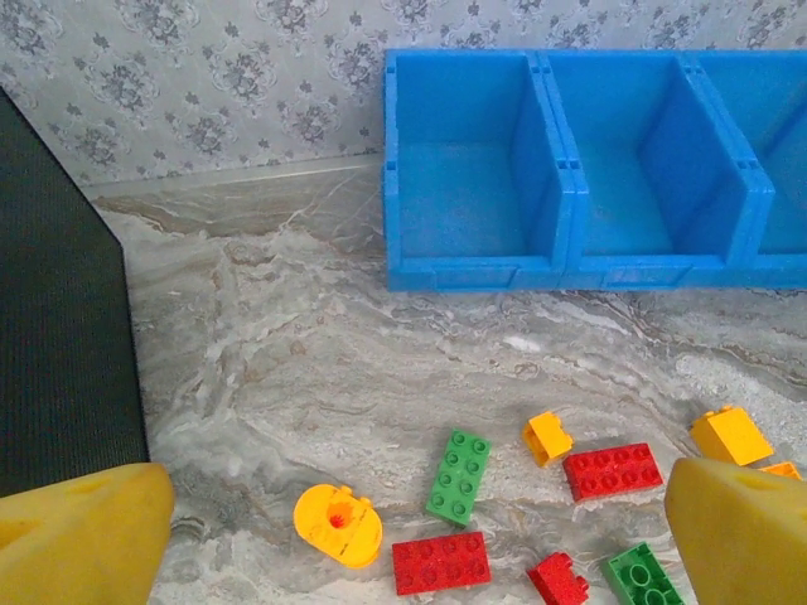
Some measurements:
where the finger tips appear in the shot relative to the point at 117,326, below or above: below
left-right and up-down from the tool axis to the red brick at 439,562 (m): right by 0.017, down by 0.231
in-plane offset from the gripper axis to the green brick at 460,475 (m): right by 0.034, down by 0.201
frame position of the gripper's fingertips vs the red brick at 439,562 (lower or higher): higher
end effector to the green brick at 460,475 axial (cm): 20.6
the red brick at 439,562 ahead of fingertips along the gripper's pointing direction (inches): 6.2
